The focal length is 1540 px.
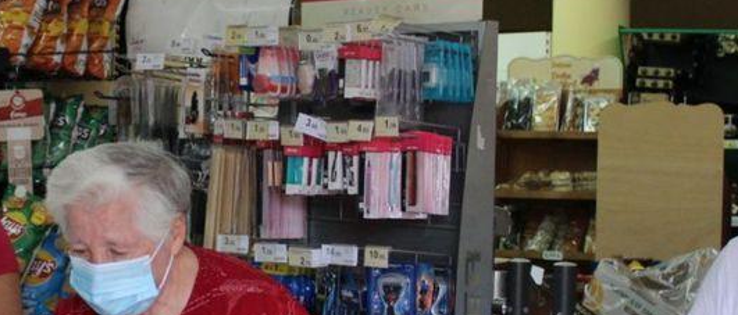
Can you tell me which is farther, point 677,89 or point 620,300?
point 677,89

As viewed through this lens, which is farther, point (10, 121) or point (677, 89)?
point (677, 89)

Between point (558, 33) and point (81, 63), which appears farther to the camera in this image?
point (558, 33)

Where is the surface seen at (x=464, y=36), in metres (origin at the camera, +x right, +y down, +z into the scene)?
(0.26, -0.33, 4.31)

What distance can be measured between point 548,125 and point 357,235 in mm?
4009

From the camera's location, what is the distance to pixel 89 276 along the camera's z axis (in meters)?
2.49

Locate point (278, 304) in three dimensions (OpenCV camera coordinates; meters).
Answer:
(-0.15, 0.25, 2.60)

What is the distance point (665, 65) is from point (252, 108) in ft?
17.9

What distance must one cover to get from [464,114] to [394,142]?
255mm

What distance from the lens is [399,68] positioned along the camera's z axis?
418 centimetres

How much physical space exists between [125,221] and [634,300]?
3.30 meters

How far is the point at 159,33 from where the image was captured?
515cm

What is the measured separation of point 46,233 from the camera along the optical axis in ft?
15.8

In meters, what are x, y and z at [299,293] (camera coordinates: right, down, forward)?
(-0.20, 0.39, 4.35)

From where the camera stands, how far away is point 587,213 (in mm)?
8305

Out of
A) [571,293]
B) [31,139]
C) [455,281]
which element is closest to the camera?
[571,293]

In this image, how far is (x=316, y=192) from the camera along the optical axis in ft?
13.7

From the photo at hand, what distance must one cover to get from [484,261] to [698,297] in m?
1.14

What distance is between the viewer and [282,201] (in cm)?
433

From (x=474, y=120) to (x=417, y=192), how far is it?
28 centimetres

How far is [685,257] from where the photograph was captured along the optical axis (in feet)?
19.3

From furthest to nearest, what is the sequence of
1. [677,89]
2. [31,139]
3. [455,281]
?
[677,89] → [31,139] → [455,281]

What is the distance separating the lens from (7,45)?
518 centimetres
